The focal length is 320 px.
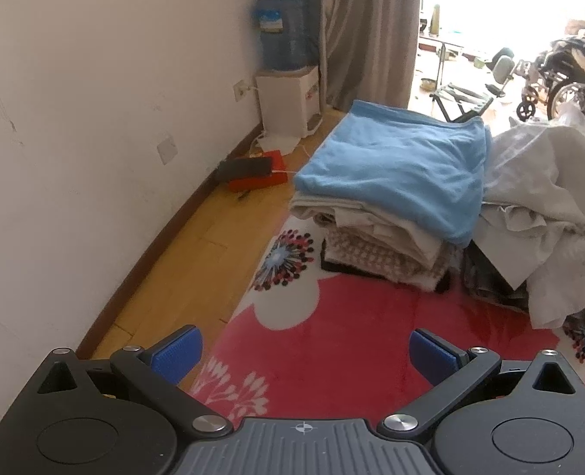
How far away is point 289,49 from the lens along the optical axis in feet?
4.238

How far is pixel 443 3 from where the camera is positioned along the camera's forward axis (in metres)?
1.411

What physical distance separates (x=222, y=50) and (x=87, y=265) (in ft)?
3.184

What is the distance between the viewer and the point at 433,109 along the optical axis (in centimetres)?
165.9

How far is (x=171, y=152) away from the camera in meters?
1.119

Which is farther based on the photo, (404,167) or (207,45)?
(207,45)

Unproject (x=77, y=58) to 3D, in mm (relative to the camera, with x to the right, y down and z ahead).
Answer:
(-591, -494, 628)

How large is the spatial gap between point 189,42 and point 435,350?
123.7 centimetres

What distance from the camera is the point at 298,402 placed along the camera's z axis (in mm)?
361

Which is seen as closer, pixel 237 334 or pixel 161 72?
pixel 237 334

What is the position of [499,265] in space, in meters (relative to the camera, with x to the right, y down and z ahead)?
(0.250, 0.032, 0.329)

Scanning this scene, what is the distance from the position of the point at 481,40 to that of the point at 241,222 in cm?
193.4

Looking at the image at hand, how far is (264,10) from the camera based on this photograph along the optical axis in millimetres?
1152

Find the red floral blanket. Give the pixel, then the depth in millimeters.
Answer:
(330, 341), 411 millimeters

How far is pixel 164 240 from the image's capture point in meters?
1.193

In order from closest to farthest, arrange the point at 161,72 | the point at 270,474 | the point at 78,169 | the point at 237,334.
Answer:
the point at 270,474 < the point at 237,334 < the point at 78,169 < the point at 161,72

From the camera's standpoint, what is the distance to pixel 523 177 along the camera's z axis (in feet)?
1.094

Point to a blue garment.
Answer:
[395, 173]

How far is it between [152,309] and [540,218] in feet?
3.643
